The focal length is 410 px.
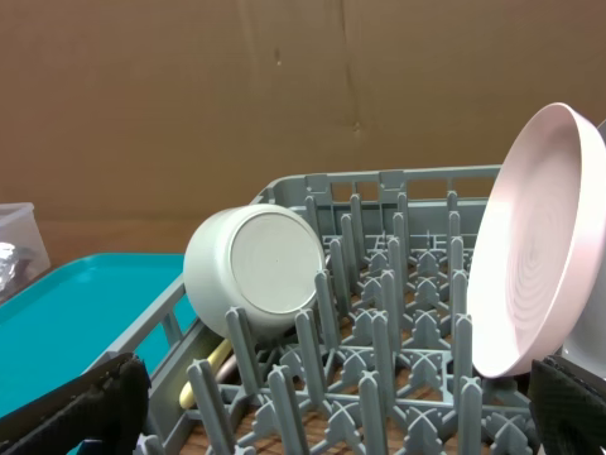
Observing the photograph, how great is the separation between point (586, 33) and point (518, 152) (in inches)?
10.60

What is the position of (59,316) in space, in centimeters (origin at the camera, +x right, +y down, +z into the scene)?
(-28.4, 10.5, 50.5)

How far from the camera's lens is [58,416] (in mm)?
70

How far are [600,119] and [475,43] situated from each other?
0.603ft

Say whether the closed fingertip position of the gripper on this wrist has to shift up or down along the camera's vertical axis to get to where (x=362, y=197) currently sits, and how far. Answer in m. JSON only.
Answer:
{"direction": "up", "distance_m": 0.072}

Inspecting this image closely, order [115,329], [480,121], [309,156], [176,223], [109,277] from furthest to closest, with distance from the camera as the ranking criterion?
[176,223], [309,156], [109,277], [480,121], [115,329]

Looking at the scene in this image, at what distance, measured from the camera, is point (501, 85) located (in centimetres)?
50.1

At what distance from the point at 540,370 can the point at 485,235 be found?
10.55 inches

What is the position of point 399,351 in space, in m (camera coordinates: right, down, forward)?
(0.081, 0.103, 0.334)

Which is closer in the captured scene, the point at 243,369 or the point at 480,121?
the point at 243,369

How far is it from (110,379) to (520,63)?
55.7 cm

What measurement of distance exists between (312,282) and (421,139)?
1.062 ft

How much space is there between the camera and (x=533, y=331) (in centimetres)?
24.1

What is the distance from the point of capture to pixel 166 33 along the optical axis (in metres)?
0.625

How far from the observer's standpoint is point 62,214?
87.3 centimetres

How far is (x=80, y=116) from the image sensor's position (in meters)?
0.748

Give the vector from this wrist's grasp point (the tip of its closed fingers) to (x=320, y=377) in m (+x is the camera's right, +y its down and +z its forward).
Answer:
(0.005, 0.075, 0.206)

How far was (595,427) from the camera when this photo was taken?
0.068 metres

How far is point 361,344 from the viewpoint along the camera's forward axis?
0.363 meters

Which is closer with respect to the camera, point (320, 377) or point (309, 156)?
point (320, 377)

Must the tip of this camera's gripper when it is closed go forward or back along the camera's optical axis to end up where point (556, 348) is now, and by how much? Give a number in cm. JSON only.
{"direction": "forward", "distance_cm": 10.0}

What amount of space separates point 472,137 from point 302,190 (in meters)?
0.244

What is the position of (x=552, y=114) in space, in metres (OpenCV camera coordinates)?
(0.165, -0.075, 0.255)

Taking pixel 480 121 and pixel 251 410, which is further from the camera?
pixel 480 121

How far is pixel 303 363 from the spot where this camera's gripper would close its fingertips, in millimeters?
212

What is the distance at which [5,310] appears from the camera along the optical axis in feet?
1.715

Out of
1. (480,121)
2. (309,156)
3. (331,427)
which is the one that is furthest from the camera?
(309,156)
